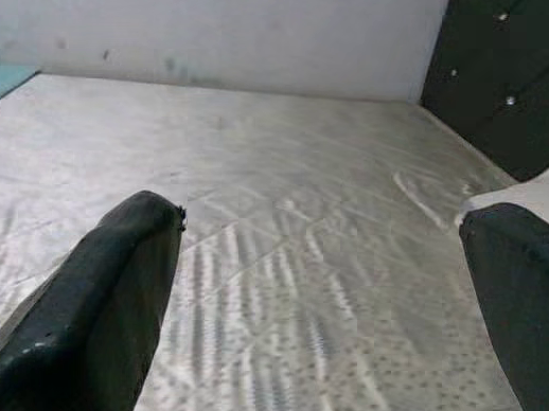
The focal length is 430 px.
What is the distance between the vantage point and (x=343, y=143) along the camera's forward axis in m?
1.103

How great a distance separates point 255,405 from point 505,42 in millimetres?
1075

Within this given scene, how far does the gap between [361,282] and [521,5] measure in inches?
33.69

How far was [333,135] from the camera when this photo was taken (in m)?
1.144

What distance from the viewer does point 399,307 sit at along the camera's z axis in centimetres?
61.9

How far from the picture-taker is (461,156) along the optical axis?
1133 millimetres

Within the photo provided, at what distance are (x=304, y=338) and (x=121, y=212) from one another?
19.56 inches

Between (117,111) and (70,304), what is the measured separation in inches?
43.53

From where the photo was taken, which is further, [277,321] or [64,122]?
[64,122]

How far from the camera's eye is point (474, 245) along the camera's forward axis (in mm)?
99

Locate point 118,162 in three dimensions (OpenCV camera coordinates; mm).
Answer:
(-310, -86, 865)

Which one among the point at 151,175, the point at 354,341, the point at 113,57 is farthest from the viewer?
the point at 113,57

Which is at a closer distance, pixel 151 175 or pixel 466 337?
pixel 466 337

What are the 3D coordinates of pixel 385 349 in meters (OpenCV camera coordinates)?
(0.143, 0.184, 0.550)

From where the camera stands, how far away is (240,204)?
2.595ft

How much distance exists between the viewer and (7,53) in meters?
1.228

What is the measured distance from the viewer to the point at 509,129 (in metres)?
1.060

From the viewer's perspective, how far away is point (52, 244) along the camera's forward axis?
2.099 ft

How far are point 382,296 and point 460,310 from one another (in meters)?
0.119

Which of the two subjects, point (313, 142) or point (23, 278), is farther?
point (313, 142)

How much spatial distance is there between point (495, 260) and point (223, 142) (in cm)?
95.1

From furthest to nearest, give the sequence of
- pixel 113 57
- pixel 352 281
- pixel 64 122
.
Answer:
pixel 113 57 > pixel 64 122 > pixel 352 281

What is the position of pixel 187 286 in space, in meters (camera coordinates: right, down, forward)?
(-0.120, 0.111, 0.598)
